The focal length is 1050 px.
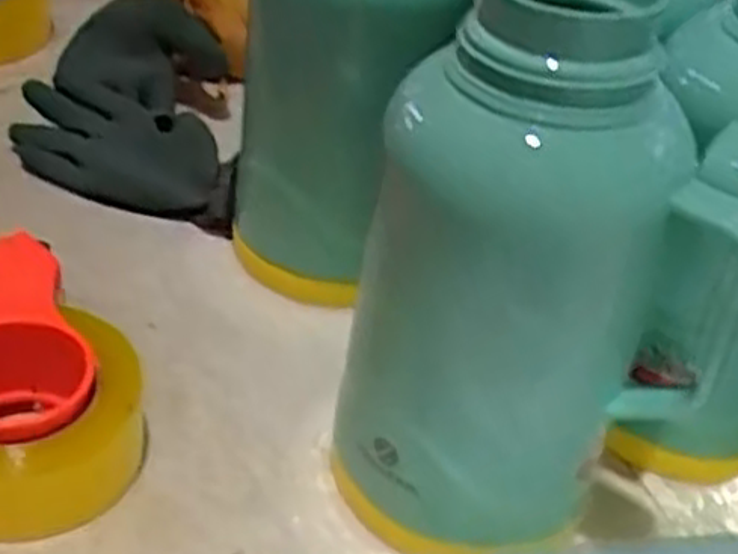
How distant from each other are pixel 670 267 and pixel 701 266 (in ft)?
0.051

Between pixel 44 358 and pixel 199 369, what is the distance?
3.62 inches

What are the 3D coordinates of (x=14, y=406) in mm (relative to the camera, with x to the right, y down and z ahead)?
(-183, 67, 529)

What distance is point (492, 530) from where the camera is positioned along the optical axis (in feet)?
1.624

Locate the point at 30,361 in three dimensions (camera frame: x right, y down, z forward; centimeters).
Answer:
(-17.4, 4.3, 52.6)

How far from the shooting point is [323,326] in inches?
24.74

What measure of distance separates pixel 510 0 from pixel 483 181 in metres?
0.075

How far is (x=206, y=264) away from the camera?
0.669 metres

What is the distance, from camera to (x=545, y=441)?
47.8cm

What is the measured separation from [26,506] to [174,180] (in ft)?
0.984

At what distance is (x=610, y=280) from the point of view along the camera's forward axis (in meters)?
0.445

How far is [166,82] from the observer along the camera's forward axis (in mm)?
838

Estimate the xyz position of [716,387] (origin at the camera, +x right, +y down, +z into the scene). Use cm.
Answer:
(17.3, 5.5, 53.8)

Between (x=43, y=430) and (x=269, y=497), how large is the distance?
122mm

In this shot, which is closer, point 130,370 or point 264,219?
point 130,370

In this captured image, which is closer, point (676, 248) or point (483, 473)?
point (676, 248)

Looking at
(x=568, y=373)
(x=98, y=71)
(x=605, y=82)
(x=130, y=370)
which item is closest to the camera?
(x=605, y=82)

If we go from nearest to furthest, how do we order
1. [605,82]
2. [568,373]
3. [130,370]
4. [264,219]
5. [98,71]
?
1. [605,82]
2. [568,373]
3. [130,370]
4. [264,219]
5. [98,71]

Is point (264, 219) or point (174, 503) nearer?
point (174, 503)

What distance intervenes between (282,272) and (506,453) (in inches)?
8.62

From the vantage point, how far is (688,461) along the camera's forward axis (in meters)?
0.571

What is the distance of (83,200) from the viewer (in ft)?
2.386

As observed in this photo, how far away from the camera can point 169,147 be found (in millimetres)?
761
